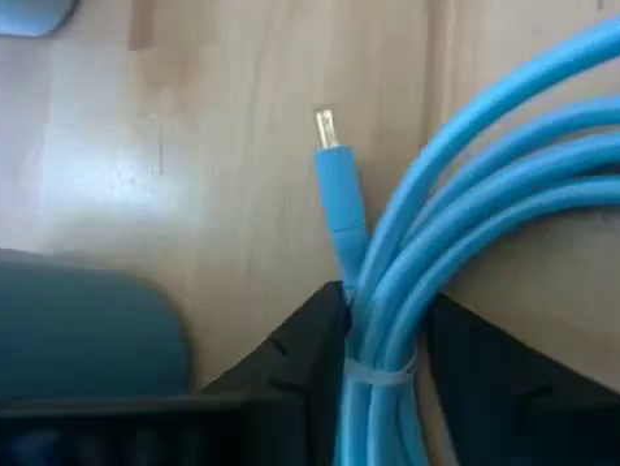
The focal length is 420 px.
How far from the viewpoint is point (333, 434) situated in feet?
0.28

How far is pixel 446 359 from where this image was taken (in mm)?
86

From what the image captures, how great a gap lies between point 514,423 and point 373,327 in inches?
1.59

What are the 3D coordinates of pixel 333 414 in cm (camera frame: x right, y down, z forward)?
(0.5, 3.6, 8.4)

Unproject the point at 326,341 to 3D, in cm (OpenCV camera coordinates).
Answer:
(0.3, 2.0, 7.8)

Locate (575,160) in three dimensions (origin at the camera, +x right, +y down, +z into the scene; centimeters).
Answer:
(5.5, -1.5, 8.3)

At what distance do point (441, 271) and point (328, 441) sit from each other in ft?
0.14

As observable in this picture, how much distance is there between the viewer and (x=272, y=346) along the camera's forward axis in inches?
2.98

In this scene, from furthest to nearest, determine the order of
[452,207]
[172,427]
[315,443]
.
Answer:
[452,207]
[315,443]
[172,427]

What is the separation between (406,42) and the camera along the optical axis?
12.4 centimetres

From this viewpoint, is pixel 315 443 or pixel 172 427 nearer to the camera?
pixel 172 427

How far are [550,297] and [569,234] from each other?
1.6cm

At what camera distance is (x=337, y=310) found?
0.09 m

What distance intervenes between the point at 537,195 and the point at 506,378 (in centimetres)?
4.4

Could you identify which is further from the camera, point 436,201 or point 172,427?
point 436,201

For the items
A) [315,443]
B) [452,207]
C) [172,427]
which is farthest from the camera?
[452,207]

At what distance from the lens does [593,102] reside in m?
0.08

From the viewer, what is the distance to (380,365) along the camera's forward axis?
9.6 centimetres

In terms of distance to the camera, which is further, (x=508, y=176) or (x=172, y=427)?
(x=508, y=176)

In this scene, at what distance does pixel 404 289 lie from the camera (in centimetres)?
9.5

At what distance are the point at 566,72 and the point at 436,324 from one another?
0.191 ft

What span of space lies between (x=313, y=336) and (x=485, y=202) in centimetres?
4.7

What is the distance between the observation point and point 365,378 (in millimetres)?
96
